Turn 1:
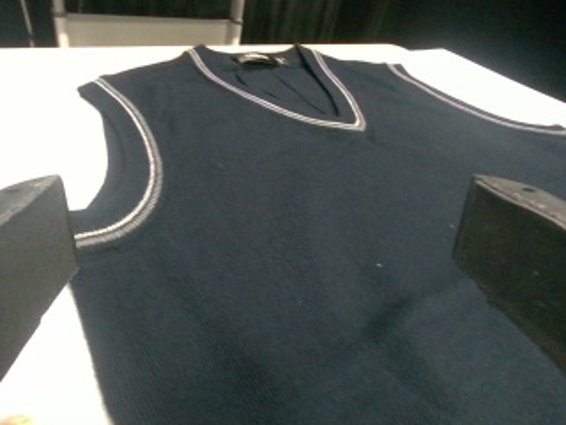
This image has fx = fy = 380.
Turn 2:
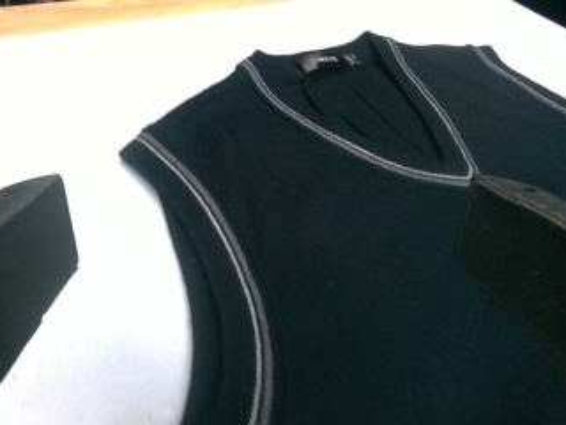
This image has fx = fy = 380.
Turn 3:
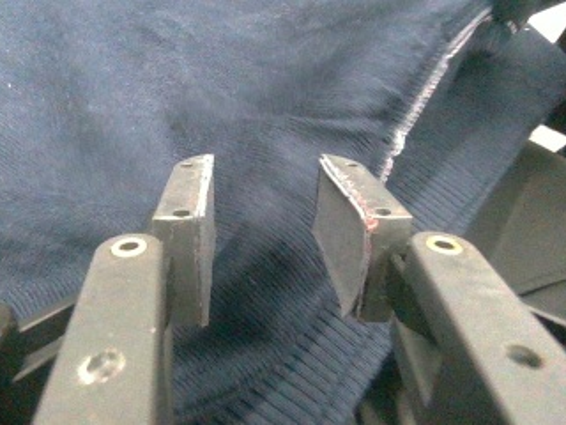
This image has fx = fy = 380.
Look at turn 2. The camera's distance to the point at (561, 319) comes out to seven centimetres.
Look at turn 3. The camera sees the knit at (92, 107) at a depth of seventeen centimetres.
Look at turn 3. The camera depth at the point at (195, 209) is eight centimetres.
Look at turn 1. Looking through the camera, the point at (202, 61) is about thirty-seven centimetres away.
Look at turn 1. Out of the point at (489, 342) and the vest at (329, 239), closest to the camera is the point at (489, 342).
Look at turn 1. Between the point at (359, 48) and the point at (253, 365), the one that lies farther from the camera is the point at (359, 48).
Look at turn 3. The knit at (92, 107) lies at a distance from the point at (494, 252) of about nineteen centimetres.
